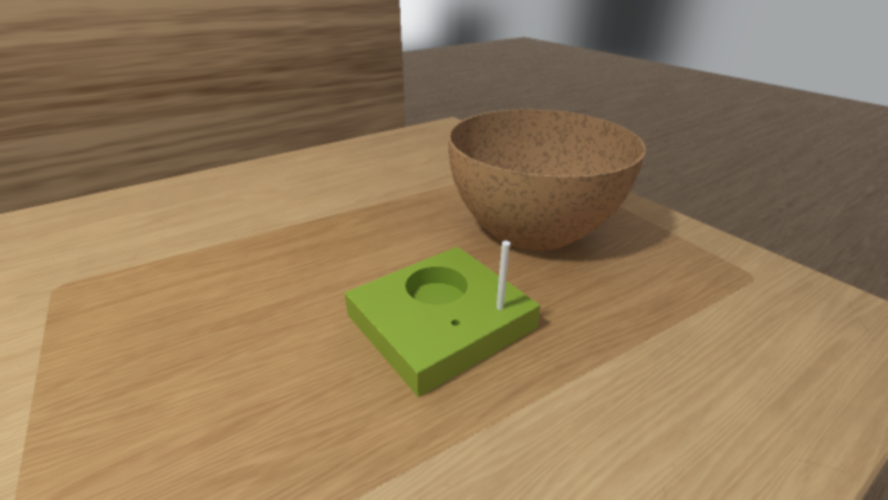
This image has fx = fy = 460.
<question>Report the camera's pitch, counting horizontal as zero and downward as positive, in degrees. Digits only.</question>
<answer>33</answer>
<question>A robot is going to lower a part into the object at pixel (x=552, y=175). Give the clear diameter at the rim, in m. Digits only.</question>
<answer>0.147</answer>
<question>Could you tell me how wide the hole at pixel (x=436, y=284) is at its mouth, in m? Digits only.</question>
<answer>0.041</answer>
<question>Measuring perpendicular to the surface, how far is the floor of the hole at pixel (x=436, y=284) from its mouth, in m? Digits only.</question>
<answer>0.015</answer>
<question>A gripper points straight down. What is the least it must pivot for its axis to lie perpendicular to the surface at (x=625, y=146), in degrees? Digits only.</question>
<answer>85</answer>
